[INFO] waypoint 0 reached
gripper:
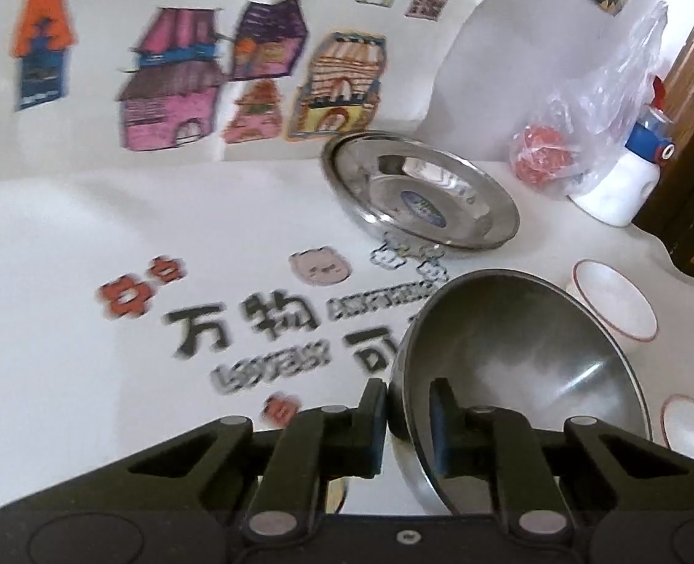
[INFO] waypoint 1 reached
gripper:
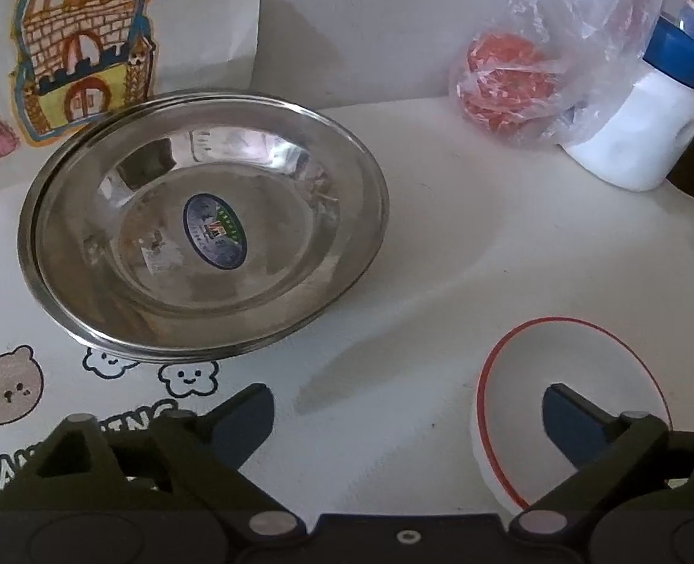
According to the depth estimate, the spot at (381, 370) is 0.19 m from the camera.
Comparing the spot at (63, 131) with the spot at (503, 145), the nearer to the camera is the spot at (63, 131).
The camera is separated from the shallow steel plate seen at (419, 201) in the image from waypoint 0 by 0.39 m.
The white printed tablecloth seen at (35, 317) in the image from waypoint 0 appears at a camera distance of 0.21 m.
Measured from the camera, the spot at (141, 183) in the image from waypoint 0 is 0.31 m away.
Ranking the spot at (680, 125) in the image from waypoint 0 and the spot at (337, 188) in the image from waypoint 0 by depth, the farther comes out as the spot at (680, 125) in the image from waypoint 0.
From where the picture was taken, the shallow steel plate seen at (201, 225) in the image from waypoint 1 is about 0.21 m away.
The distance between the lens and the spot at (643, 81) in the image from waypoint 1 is 0.24 m.
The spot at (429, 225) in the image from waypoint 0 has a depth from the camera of 0.36 m.
